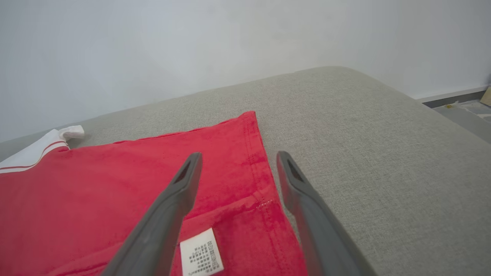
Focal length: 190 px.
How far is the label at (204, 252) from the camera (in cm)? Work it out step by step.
Real size ≈ 2.5 cm
Endpoints: (182, 259), (218, 249)
Size in pixels = √((218 - 182)² + (259 - 249)²) = 37 px
Depth = focal length · real size / size in pixels = 190 · 2.5 / 37 = 12.8 cm
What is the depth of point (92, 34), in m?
0.460
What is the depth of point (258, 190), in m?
0.159
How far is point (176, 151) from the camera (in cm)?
22.3
